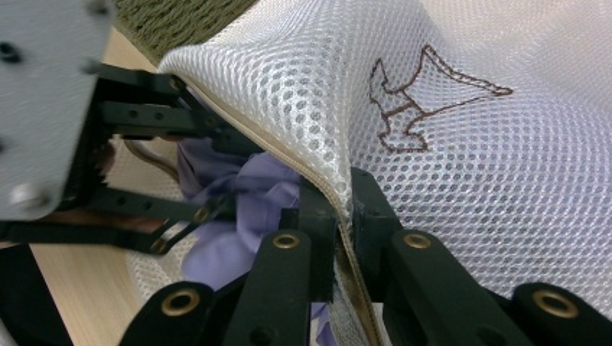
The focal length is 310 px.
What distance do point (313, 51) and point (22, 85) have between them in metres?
0.084

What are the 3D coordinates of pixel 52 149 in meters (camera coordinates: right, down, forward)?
(-0.058, -0.006, 0.072)

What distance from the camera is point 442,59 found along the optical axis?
0.209 metres

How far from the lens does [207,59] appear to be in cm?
11.5

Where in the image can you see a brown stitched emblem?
[425, 101]

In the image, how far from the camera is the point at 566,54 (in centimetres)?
22.3

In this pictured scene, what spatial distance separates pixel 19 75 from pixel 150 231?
9.7 centimetres

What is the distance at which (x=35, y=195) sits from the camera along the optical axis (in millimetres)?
69

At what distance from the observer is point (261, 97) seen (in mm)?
96

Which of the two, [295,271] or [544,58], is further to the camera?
[544,58]

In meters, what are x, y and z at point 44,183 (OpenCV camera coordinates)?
(-0.059, 0.002, 0.070)

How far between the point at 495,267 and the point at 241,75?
0.135 m

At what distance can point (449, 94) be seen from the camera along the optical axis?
191mm

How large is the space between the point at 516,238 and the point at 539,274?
18 millimetres

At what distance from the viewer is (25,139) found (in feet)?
0.228

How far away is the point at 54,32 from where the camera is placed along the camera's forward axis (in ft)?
0.239

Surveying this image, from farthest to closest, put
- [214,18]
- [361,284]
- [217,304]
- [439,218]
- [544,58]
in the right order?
[214,18] → [544,58] → [439,218] → [361,284] → [217,304]

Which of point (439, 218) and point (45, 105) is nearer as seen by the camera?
point (45, 105)
